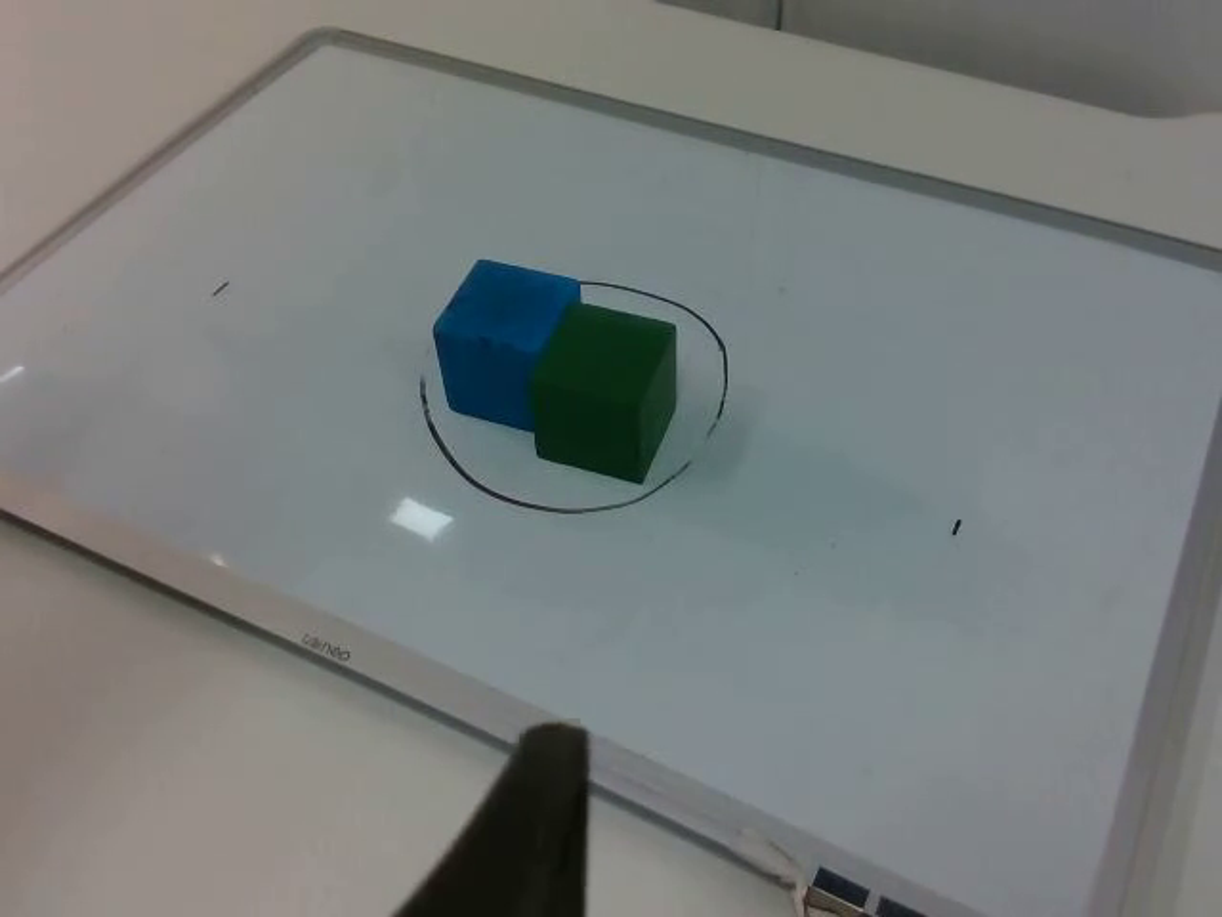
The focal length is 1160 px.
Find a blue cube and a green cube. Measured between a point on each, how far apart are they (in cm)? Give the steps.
Blue cube: at (493, 329), depth ≈ 48.8 cm
Green cube: at (604, 371), depth ≈ 47.1 cm
Offset in the image plane ≈ 5.0 cm
Depth offset = 48.8 − 47.1 = 1.7 cm
Distance = √(offset in the image plane² + depth offset²) = √(5.0² + 1.7²) = 5.3 cm
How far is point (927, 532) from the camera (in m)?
0.475
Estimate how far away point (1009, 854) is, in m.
0.386
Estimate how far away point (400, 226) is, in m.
0.627
